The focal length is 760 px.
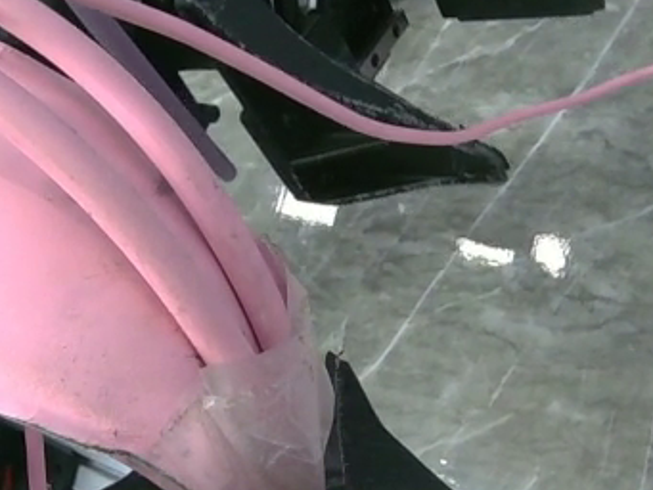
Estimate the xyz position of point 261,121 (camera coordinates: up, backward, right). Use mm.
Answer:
(45, -280, -24)

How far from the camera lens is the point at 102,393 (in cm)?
7.8

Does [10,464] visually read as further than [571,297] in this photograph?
Yes

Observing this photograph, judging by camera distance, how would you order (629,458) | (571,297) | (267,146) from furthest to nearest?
(571,297) > (629,458) > (267,146)

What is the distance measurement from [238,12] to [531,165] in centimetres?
29.3

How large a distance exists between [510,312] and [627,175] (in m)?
0.111

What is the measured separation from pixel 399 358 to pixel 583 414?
0.123m

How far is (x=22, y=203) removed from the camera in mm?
86

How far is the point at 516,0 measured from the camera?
0.323 metres

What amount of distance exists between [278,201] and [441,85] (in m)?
0.147

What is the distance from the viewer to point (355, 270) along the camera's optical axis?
0.535 m

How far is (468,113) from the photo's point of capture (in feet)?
1.706

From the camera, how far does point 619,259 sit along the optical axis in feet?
1.507

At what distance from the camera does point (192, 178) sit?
9.3 cm

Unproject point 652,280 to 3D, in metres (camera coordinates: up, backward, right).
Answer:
(-0.021, -0.449, 0.195)

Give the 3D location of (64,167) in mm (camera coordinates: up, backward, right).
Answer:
(9, -85, -29)

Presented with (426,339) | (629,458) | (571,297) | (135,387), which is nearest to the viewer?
(135,387)

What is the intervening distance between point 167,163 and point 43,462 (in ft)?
1.961

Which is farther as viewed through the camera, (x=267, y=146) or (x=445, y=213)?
(x=445, y=213)

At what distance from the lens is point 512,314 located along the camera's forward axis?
0.481m

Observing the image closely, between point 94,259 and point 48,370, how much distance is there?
1.4 cm

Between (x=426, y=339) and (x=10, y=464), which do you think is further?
(x=10, y=464)

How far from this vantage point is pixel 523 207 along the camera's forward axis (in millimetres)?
491
